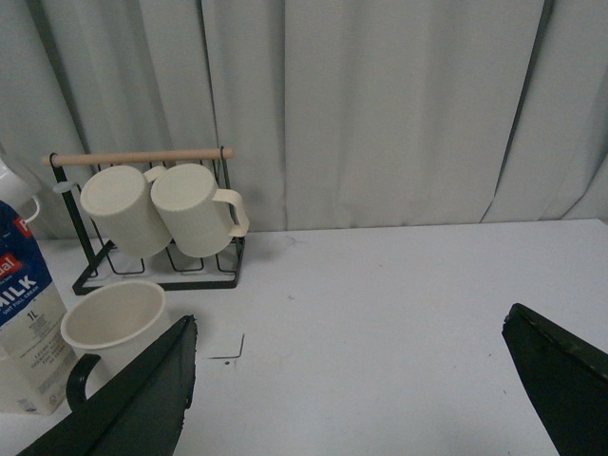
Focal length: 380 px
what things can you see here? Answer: there are some white mugs, a rack with a wooden bar, a milk carton and something white and rounded at the left edge.
Estimate depth: point [180, 267]. (Unit: inches) Leave out the unit. Answer: 21.6
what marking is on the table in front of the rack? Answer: a thin black corner-shaped line
distance from camera to point [522, 318] in inches? Leave out the unit. Answer: 3.6
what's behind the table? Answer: a pale grey curtain hangs behind it.
Now determine: the cup at pixel [115, 328] or point [584, 140], which is farther from the camera? Answer: point [584, 140]
I need the actual distance from point [584, 140] to the cup at pixel [115, 328], not the on-screen one. (Unit: inches) Leave out the unit. Answer: 27.0
